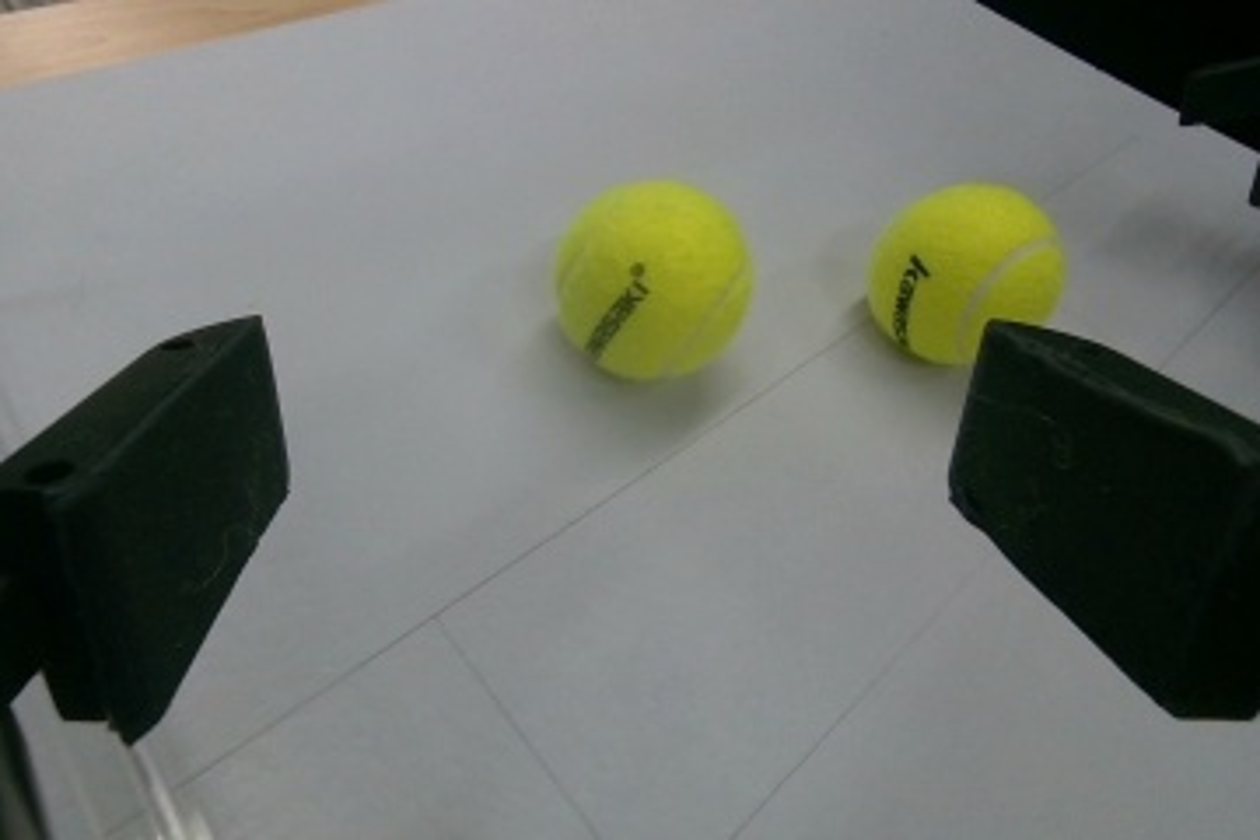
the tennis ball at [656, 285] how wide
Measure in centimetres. 6.1
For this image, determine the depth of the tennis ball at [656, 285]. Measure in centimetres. 22.6
